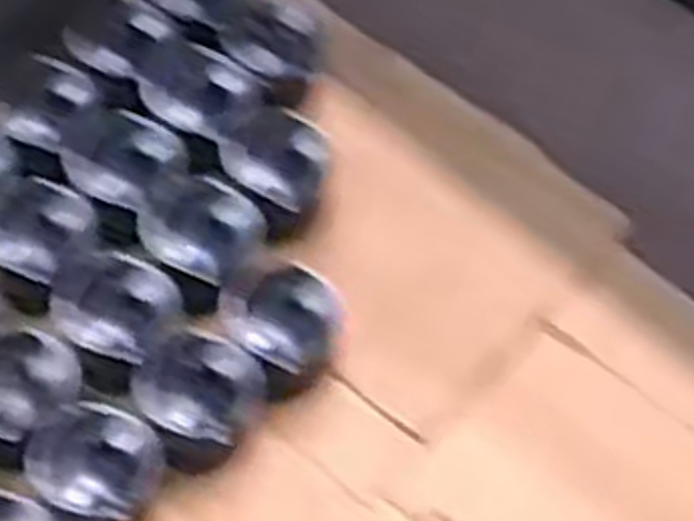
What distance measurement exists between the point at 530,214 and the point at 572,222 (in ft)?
0.12

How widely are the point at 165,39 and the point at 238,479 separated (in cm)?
42.1

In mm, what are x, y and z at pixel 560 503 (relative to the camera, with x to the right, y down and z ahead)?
(165, 189, 1044)

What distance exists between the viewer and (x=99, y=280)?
42.17 inches

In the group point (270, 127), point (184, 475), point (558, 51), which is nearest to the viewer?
point (184, 475)

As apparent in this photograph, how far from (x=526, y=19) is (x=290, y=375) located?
667 millimetres

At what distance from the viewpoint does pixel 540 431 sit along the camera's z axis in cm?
106.7

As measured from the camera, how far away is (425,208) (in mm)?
1195

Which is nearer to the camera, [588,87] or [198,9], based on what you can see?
[198,9]

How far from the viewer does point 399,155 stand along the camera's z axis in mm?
1206

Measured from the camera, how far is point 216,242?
109.1 cm

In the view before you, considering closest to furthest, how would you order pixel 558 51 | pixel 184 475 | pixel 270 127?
pixel 184 475 → pixel 270 127 → pixel 558 51

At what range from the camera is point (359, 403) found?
110.4 centimetres

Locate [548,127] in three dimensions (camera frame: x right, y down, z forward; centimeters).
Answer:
(23.4, -15.5, 158.5)

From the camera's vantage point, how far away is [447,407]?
111.9 centimetres

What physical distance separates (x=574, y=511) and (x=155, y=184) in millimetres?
434

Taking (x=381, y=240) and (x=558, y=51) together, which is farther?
(x=558, y=51)

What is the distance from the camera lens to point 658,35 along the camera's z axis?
1.52 metres

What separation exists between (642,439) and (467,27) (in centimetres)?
64.3

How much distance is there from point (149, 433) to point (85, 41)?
38.8cm

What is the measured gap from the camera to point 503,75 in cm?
157.9

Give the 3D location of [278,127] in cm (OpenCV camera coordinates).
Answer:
(-5.9, -11.3, 114.8)

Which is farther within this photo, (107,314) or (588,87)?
(588,87)
